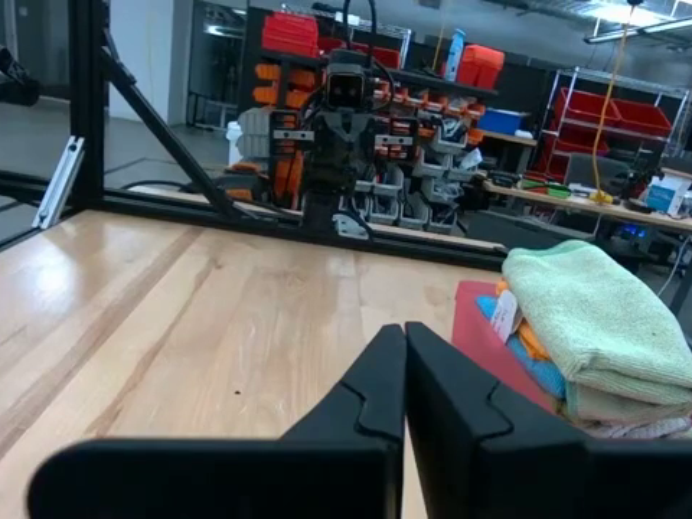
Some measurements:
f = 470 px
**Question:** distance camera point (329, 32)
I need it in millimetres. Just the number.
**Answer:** 2791

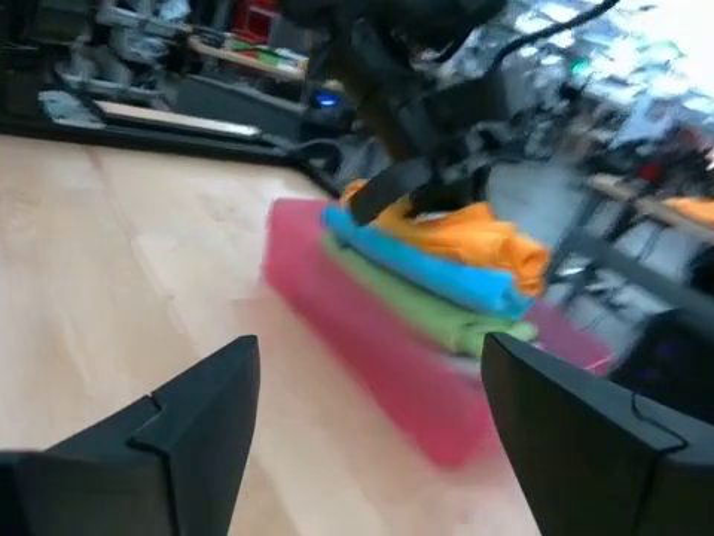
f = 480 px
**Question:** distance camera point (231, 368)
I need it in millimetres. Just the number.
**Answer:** 85

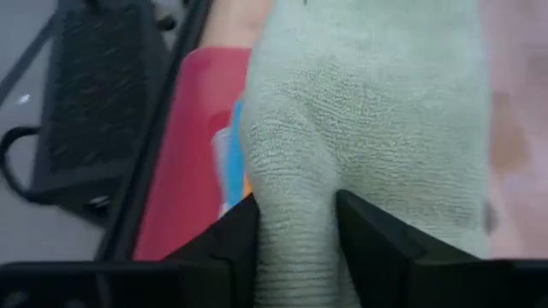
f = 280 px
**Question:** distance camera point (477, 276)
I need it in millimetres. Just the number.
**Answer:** 41

